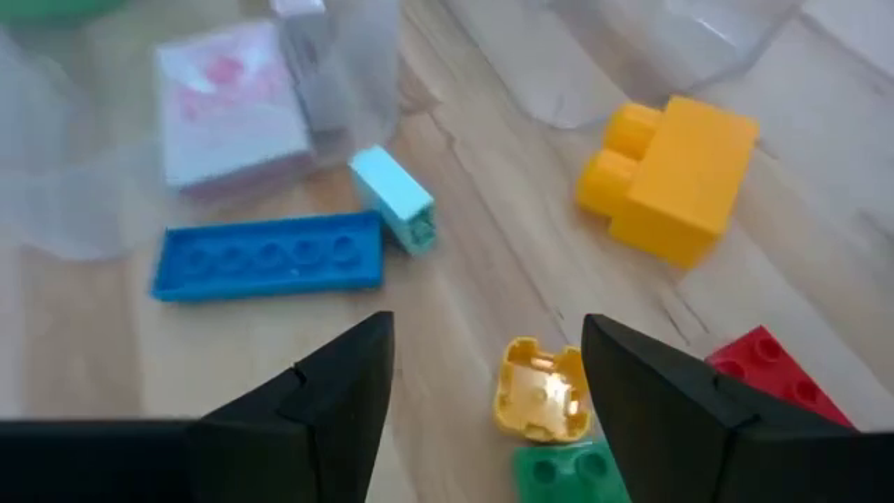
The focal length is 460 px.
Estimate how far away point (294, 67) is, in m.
0.208
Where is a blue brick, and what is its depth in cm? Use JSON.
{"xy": [296, 256], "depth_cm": 19.7}
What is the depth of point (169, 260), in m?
0.198
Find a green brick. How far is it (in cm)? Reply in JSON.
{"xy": [566, 474], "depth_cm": 14.4}
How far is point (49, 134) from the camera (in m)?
0.252
